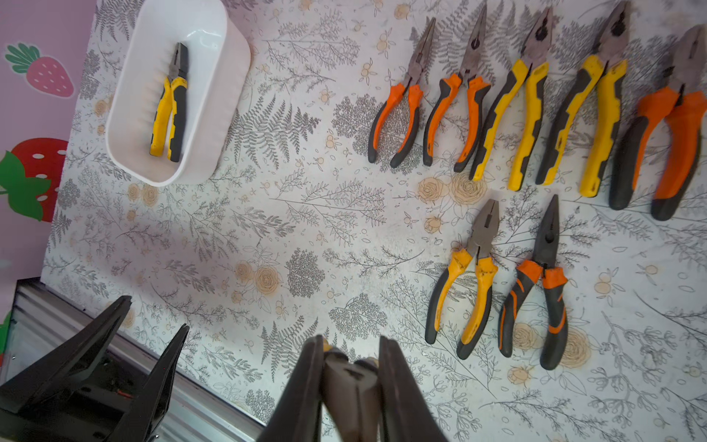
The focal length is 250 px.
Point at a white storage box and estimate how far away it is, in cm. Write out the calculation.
Position in the image: (192, 22)
Edge pixels: (121, 71), (235, 108)
Span in the image = √((235 - 121)² + (108 - 71)²) = 120 px
Physical span ≈ 16.9 cm
Distance from the camera = focal length · physical span / span in the image = 250 · 16.9 / 120 = 35.2 cm
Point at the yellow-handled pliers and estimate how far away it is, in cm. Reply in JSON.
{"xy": [484, 227], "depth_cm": 26.4}
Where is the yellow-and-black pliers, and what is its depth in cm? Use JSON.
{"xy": [173, 102], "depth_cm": 39.2}
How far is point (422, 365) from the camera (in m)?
0.290
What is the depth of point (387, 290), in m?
0.307
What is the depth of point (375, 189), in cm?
31.6
